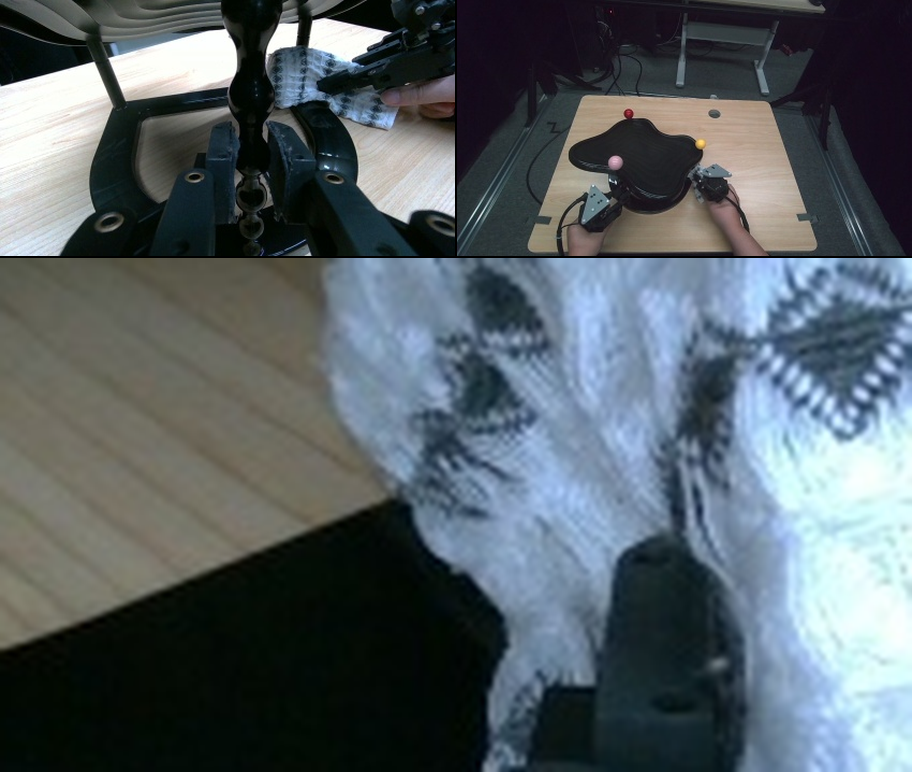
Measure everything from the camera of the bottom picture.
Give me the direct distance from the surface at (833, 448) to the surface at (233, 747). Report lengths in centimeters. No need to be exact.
I get 6 centimeters.
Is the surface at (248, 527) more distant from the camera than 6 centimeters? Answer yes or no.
Yes.
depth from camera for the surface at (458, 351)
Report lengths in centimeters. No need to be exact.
10 centimeters from the camera.
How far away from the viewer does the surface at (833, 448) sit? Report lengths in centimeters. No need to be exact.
The camera is 7 centimeters from the surface at (833, 448).
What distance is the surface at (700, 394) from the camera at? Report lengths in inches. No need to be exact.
Somewhere near 3 inches.
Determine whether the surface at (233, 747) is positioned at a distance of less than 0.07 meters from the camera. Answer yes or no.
No.
